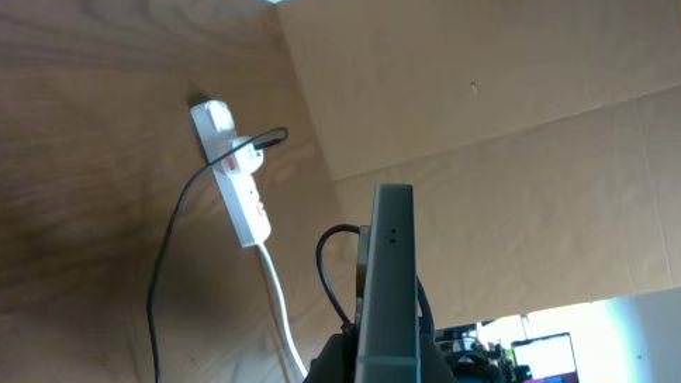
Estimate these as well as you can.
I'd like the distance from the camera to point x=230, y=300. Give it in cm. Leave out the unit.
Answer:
60.1
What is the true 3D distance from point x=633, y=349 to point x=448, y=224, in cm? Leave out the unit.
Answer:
332.3
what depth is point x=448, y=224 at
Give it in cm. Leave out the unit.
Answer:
99.8
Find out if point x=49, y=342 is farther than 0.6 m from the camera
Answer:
No
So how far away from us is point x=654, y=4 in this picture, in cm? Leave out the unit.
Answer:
76.8
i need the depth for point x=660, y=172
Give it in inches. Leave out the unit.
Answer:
32.7
